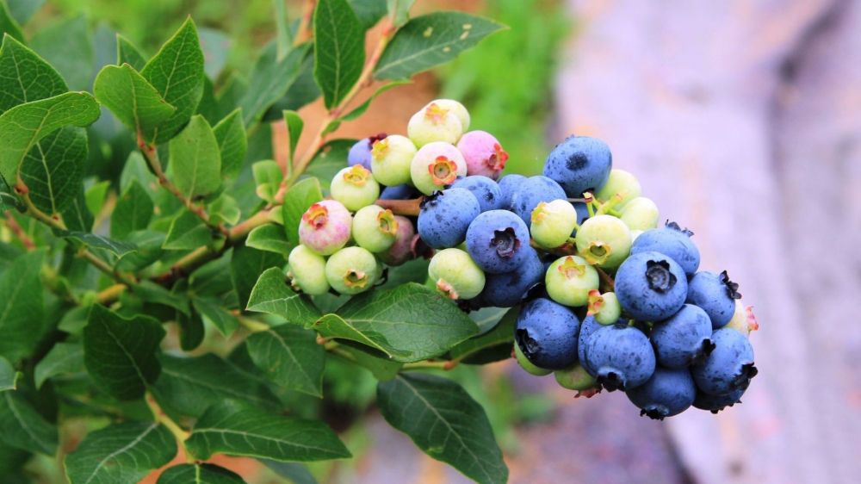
Prompt: How wide must the gripper open to fit around the unripe green berry at pixel (603,241) in centimeters?
Response: 1.2 centimeters

Prompt: will need to grip the blueberry cluster at pixel (537,262), how wide is it
(Unit: centimeters)
Response: 4.9 centimeters

Prompt: How long is the blueberry cluster at pixel (537,262) in reality in centimeters?
Response: 9.4 centimeters

Prompt: Of the unripe green berry at pixel (603,241) and the twig at pixel (170,425), which lies nearer to the camera?
Response: the unripe green berry

